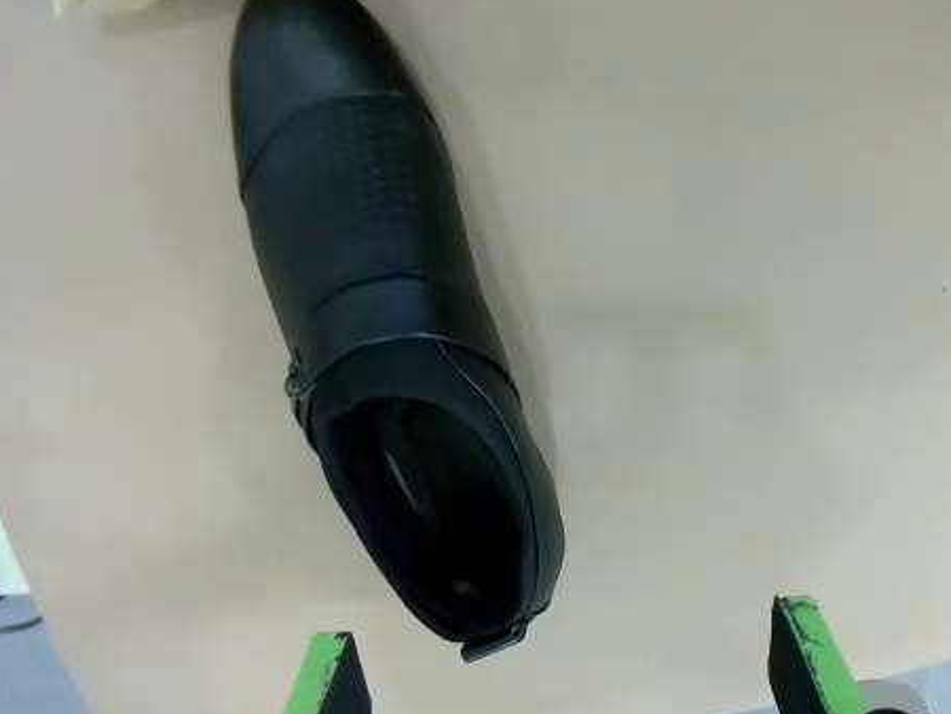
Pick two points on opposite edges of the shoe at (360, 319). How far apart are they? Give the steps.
True span ≈ 6.9 cm
Edges: (289, 342), (476, 283)
Span in the image = √((476 - 289)² + (342 - 283)²) = 196 px
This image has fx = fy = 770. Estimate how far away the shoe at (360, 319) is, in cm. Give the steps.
Depth = focal length × true span / span in the image = 770 × 6.9 / 196 = 27.1 cm
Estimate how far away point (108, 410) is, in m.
0.335
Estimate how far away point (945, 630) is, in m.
0.385
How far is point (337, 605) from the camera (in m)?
0.367
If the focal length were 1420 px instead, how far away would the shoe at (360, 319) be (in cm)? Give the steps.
Depth = focal length × true span / span in the image = 1420 × 6.9 / 196 = 50.0 cm
